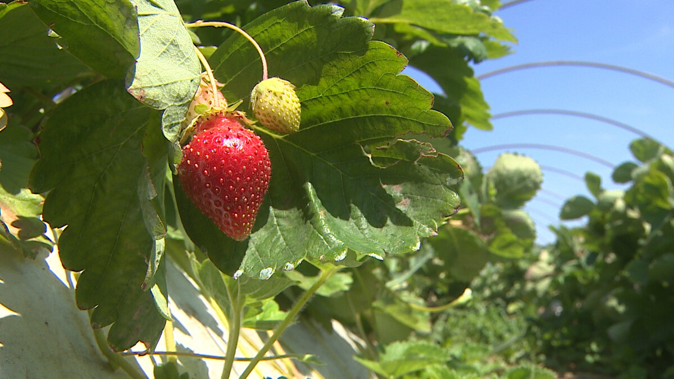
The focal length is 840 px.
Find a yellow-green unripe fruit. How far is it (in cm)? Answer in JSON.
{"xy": [276, 105], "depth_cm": 25.3}
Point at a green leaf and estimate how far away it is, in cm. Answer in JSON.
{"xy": [101, 206], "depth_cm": 25.2}
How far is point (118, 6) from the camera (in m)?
0.223
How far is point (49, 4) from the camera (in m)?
0.232
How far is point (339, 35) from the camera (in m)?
0.262
